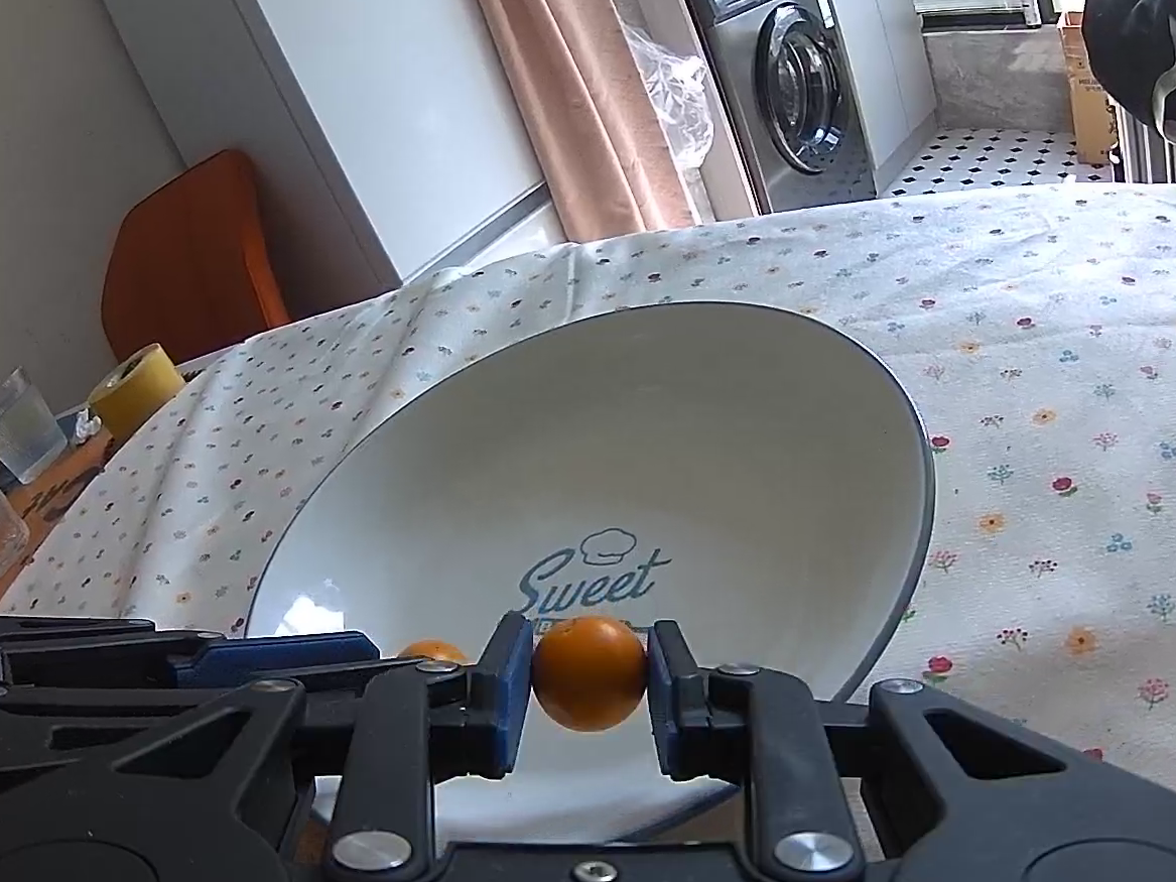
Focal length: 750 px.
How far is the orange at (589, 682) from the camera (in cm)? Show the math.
Actual size: about 2.0 cm
Opposite edges: (589, 616), (589, 731)
Apparent size = 731 - 616 = 115 px
Distance = focal length * actual size / apparent size = 750 * 2.0 / 115 = 13.0 cm
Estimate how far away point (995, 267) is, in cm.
28.7
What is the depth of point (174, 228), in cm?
110.0
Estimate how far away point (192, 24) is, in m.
0.90
